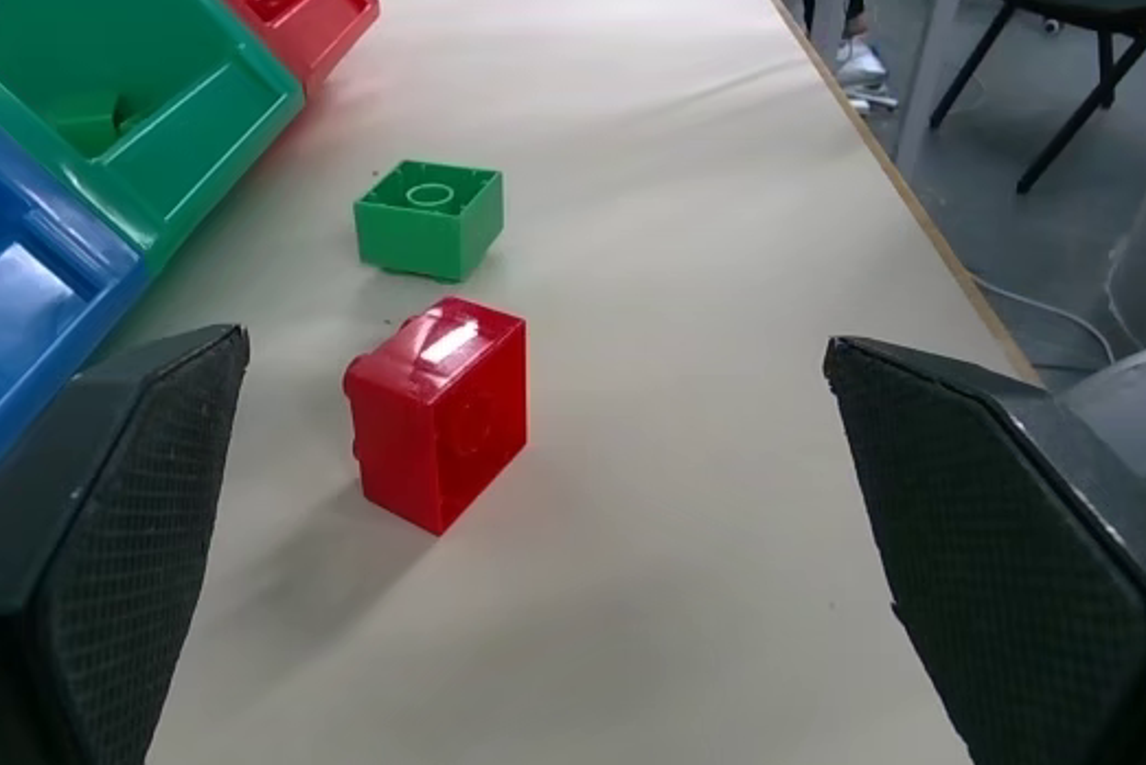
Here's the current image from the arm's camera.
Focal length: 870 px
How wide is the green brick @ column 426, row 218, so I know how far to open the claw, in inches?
The true width of the green brick @ column 426, row 218 is 1.7 in.
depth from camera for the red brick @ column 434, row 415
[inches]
The red brick @ column 434, row 415 is at a depth of 6.0 in.
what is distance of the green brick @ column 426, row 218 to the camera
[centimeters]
Seen from the camera, the green brick @ column 426, row 218 lies at a depth of 24.3 cm.
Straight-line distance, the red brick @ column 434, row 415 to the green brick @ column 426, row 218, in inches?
distance from the red brick @ column 434, row 415 to the green brick @ column 426, row 218 is roughly 3.9 in
